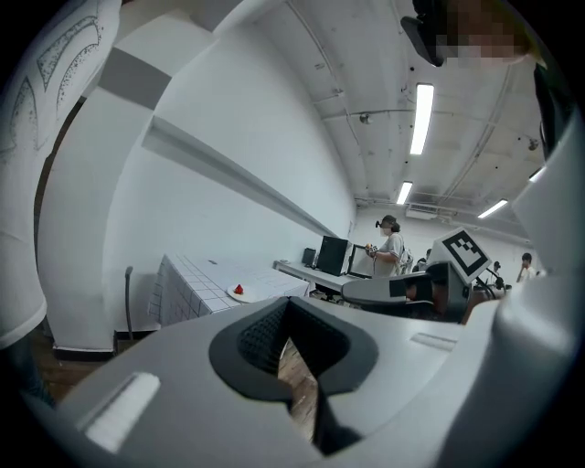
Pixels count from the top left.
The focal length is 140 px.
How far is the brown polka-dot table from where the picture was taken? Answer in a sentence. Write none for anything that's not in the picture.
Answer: none
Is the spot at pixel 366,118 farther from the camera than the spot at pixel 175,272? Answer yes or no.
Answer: Yes
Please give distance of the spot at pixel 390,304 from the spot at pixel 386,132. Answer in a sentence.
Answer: A string stretched from the spot at pixel 390,304 to the spot at pixel 386,132 would measure 3.01 metres.
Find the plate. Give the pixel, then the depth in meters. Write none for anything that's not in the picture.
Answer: 249,295, 0.52 metres
